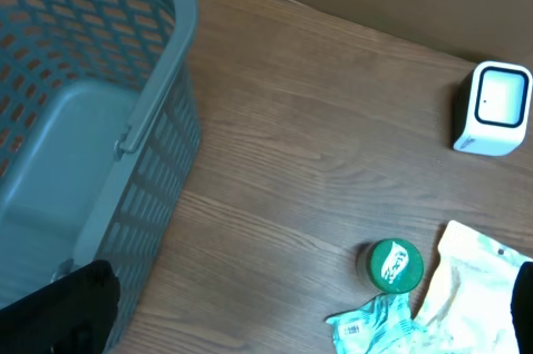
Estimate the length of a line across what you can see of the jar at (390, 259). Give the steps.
Actual size ~ 6.2 cm
Edge pixels: (390, 239), (390, 293)
Size in pixels = 293 - 239 = 54 px
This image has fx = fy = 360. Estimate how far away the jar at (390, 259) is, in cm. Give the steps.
Distance = focal length * actual size / size in pixels = 360 * 6.2 / 54 = 41.3 cm
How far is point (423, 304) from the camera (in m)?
0.49
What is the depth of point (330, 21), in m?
0.64
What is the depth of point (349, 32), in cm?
63.5
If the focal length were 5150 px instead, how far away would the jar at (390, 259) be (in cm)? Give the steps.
Distance = focal length * actual size / size in pixels = 5150 * 6.2 / 54 = 591.3 cm
